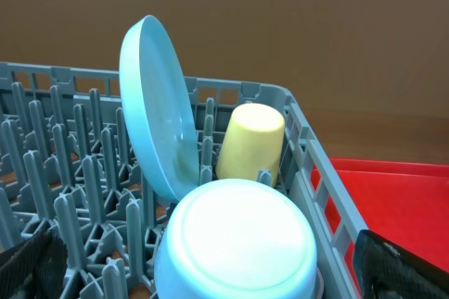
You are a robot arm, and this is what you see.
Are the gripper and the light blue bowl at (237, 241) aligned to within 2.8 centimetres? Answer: no
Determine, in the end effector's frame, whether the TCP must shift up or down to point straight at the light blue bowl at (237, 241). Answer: To aim directly at the light blue bowl at (237, 241), the end effector must shift, in its own frame, down.
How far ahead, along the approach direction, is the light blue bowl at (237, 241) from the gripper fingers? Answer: Along where the gripper points, the separation between its tips and the light blue bowl at (237, 241) is 71 millimetres.
